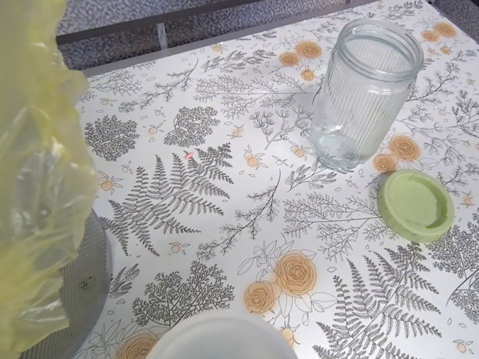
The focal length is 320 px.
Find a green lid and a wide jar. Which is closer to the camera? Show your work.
Green lid: at (416, 202), depth ≈ 35.9 cm
Wide jar: at (378, 55), depth ≈ 29.6 cm
Compare the depths: 29.6 < 35.9
Closer: wide jar
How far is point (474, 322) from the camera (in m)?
0.30
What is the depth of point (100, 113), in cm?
38.0
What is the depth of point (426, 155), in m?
0.41
